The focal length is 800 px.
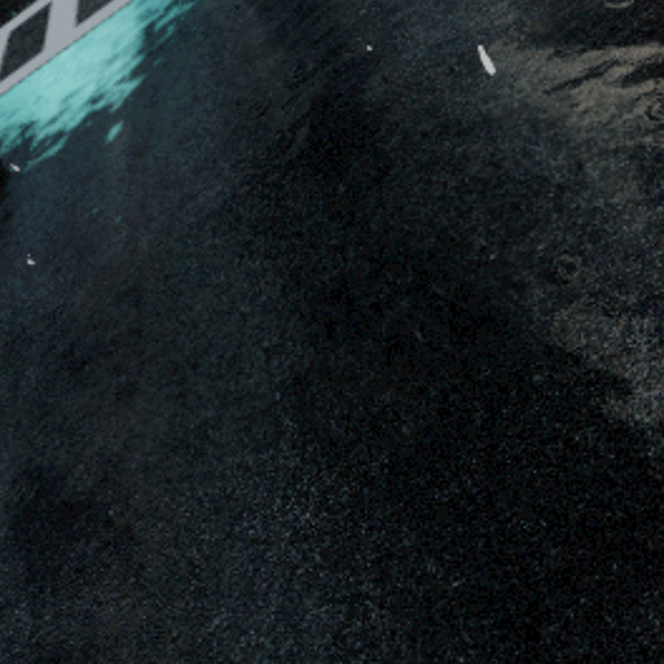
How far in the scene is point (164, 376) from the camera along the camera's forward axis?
4.86 metres

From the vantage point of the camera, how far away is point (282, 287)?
4.77 metres

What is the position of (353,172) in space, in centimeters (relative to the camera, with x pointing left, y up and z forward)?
(-12, 103, 505)

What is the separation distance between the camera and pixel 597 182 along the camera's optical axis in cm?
405

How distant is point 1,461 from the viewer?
17.0 ft

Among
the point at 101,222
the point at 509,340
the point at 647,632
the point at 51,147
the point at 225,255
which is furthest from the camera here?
the point at 51,147

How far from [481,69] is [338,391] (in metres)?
2.30

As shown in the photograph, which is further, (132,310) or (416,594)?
(132,310)

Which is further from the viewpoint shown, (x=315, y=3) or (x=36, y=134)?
(x=36, y=134)

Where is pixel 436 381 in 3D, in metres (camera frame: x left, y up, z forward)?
(-0.46, -0.19, 3.88)

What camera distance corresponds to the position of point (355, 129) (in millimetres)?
5297

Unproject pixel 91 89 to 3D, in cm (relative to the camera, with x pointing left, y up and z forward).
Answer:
(260, 262, 817)

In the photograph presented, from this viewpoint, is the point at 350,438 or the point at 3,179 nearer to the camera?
the point at 350,438

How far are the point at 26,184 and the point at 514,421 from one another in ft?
18.9

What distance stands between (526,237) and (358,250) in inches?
38.2

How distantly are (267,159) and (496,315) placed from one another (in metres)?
2.38

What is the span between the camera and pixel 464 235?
4.29 m

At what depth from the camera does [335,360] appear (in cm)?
425

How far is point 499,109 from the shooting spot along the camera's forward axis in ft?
15.4

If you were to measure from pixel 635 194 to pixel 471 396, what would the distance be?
4.02 ft

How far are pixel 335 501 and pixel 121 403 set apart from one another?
1725 millimetres

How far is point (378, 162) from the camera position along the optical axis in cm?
499

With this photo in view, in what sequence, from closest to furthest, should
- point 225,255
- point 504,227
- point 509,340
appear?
1. point 509,340
2. point 504,227
3. point 225,255
